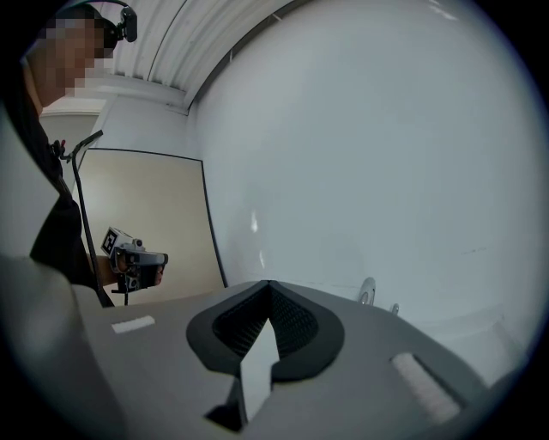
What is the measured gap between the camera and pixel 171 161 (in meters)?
0.756

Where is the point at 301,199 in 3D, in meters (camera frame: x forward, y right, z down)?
(0.444, 0.100, -0.062)

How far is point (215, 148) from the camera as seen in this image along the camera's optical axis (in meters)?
0.813

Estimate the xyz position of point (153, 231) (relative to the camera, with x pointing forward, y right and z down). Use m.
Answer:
(0.576, -0.668, 0.079)

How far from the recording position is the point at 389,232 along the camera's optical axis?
10.93 inches

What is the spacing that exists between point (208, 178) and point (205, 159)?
181mm

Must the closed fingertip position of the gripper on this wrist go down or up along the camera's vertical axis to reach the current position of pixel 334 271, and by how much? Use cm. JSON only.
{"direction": "down", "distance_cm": 11.8}

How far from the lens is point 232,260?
719 millimetres

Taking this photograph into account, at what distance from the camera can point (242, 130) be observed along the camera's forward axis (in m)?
0.636

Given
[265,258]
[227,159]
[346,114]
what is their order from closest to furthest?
[346,114]
[265,258]
[227,159]

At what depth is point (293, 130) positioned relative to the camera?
1.458 feet

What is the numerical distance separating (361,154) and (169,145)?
1.615 m

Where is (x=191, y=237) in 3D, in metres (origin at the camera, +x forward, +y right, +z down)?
(0.732, -0.509, 0.126)

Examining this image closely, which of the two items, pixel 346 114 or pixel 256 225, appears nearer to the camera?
pixel 346 114

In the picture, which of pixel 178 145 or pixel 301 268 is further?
pixel 178 145

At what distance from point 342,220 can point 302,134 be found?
33.6cm

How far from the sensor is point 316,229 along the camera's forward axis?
16.22 inches

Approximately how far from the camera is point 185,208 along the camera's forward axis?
29.87 inches

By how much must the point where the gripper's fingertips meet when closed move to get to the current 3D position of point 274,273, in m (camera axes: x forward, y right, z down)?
(0.425, 0.015, 0.188)

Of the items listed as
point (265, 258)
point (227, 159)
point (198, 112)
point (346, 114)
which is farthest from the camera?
point (198, 112)

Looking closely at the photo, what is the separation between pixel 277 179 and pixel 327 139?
232 mm

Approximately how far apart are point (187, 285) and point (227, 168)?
72.6 centimetres

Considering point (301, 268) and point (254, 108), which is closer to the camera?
point (301, 268)

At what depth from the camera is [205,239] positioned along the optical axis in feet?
2.609

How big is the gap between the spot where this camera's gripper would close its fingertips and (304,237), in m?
0.356

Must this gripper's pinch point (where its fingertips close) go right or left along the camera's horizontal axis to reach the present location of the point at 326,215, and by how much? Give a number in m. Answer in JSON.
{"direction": "right", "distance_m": 0.175}

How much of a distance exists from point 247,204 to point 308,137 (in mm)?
391
